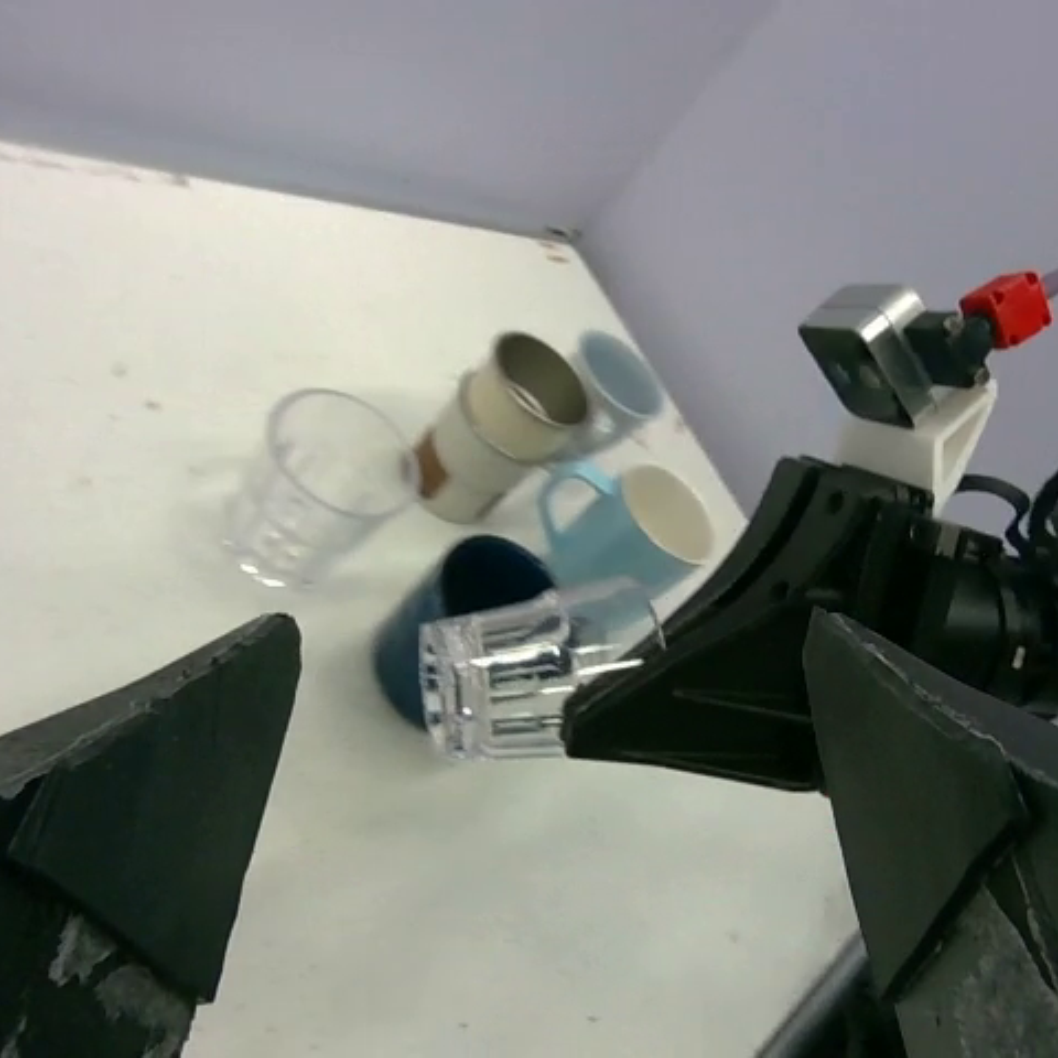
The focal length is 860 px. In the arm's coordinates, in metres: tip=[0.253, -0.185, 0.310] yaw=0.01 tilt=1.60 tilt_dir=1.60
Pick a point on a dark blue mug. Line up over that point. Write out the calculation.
Dark blue mug: pixel (486, 571)
Going straight down, the gripper lands at: (118, 1045)
Gap right in the image ≈ 0.102 m
Gap up in the image ≈ 0.243 m
Image right, in the arm's axes = (cos(yaw), sin(yaw)) = (cos(0.01), sin(0.01)) = (1.000, 0.010)
Image up, in the arm's axes = (-sin(yaw), cos(yaw)) = (-0.010, 1.000)
Move = gap right × image right + gap up × image up = 0.102 × (1.000, 0.010) + 0.243 × (-0.010, 1.000) = (0.100, 0.244) m
Target = tip + move = (0.253, -0.185) + (0.100, 0.244) = (0.353, 0.059) m
Distance to move = √(0.100² + 0.244²) = 0.264 m
Lined up before the move (within 0.02 m)? 0.264 ≥ 0.02, so no
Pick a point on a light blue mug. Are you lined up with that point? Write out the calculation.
Light blue mug: pixel (644, 530)
Going straight down, the gripper lands at: (118, 1045)
Gap right in the image ≈ 0.188 m
Gap up in the image ≈ 0.290 m
Image right, in the arm's axes = (cos(yaw), sin(yaw)) = (cos(0.01), sin(0.01)) = (1.000, 0.010)
Image up, in the arm's axes = (-sin(yaw), cos(yaw)) = (-0.010, 1.000)
Move = gap right × image right + gap up × image up = 0.188 × (1.000, 0.010) + 0.290 × (-0.010, 1.000) = (0.185, 0.292) m
Target = tip + move = (0.253, -0.185) + (0.185, 0.292) = (0.438, 0.107) m
Distance to move = √(0.185² + 0.292²) = 0.346 m
Lined up (within 0.02 m)? 0.346 ≥ 0.02, so no
